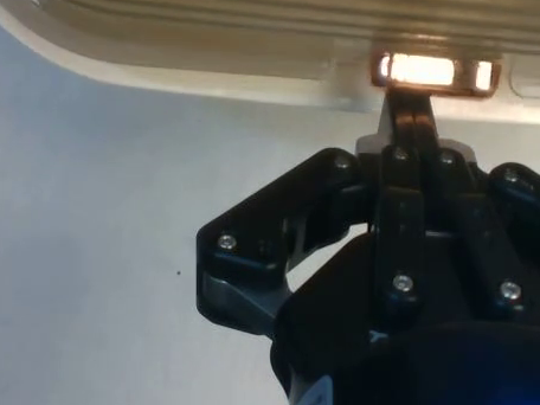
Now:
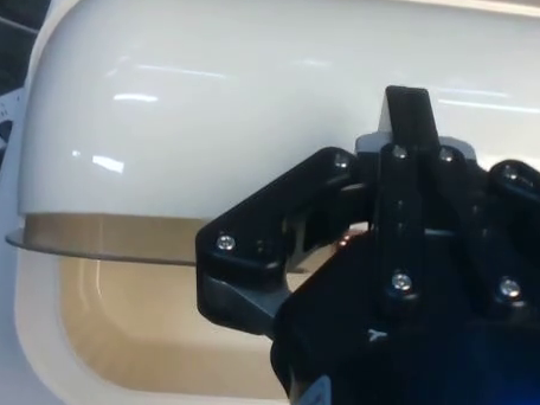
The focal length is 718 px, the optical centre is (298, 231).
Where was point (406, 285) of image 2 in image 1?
moved
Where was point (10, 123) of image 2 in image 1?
out of view
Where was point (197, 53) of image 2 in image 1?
out of view
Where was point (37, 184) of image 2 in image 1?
out of view
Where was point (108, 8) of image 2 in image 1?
out of view
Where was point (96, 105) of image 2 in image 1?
out of view
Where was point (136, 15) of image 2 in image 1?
out of view
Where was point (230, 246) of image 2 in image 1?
moved
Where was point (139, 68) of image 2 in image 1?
out of view
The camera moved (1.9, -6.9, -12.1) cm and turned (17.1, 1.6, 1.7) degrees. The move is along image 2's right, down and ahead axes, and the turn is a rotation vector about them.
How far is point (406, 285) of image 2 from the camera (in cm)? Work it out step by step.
Same point in image 1: it moved, so can't triangulate
Depth by eye ≈ 14.3 cm
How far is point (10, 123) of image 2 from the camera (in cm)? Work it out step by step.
Same point in image 1: out of view, so can't triangulate
Depth by eye ≈ 129.0 cm
